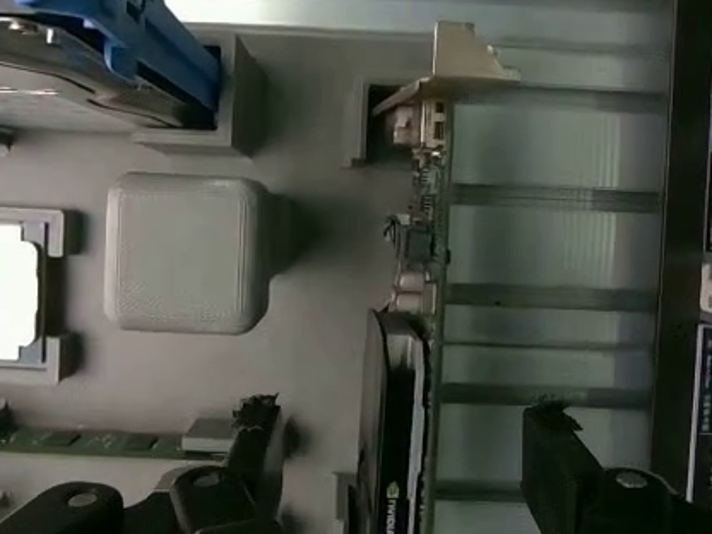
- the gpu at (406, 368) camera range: 7.5 inches
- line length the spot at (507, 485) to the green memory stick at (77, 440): 6.6 inches
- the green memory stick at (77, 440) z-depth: 10.1 inches
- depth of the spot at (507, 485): 10.9 inches
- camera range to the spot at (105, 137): 10.2 inches
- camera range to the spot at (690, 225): 9.8 inches
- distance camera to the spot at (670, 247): 9.9 inches
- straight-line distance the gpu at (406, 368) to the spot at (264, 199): 3.2 inches
